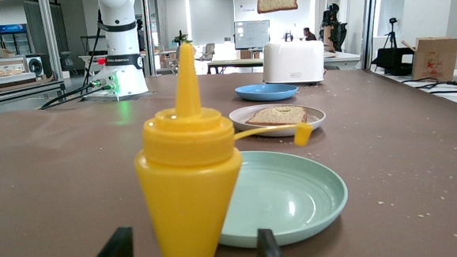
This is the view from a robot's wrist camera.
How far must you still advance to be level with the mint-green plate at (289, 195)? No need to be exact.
I'd say 18 centimeters.

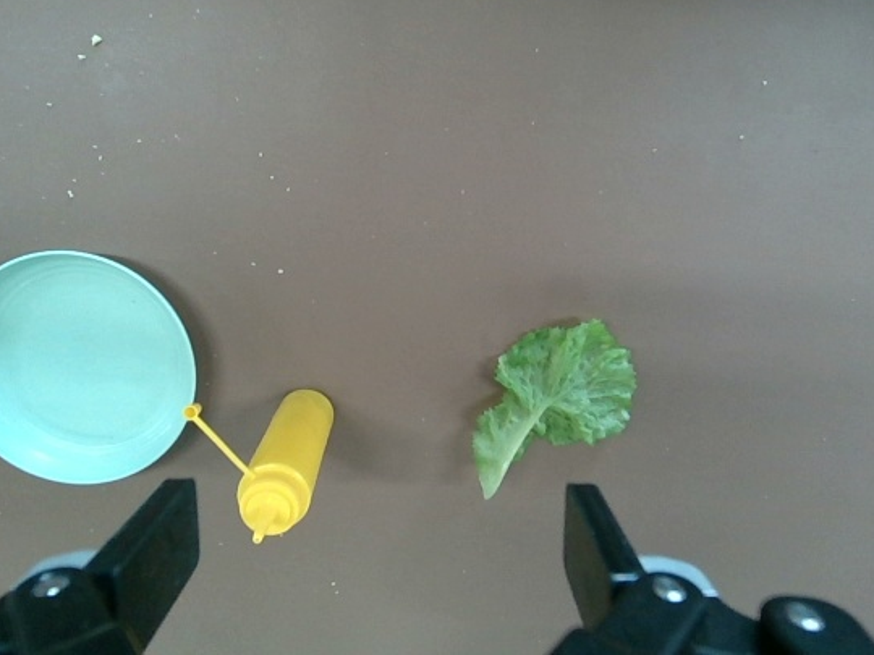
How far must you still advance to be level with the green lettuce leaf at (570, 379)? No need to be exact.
I'd say 35 centimeters.

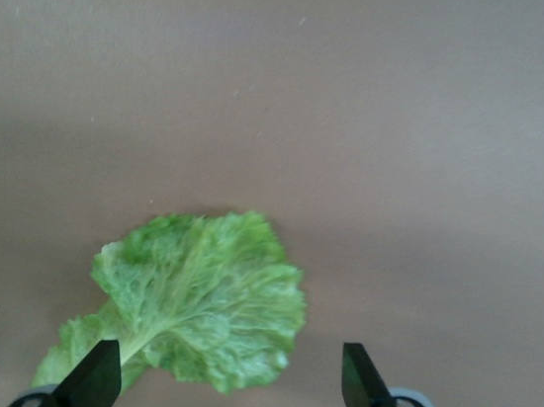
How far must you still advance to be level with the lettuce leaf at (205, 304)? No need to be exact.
I'd say 5 centimeters.

